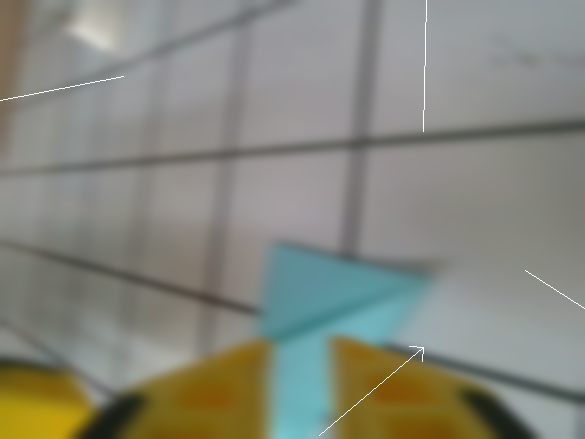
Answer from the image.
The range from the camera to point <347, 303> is 18.4 cm.
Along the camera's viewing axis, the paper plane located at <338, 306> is 18.7 cm out.
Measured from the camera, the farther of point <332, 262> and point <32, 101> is point <32, 101>.
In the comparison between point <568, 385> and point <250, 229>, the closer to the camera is point <568, 385>.
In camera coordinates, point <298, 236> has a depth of 20.7 cm.
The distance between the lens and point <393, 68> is 18.4 cm.
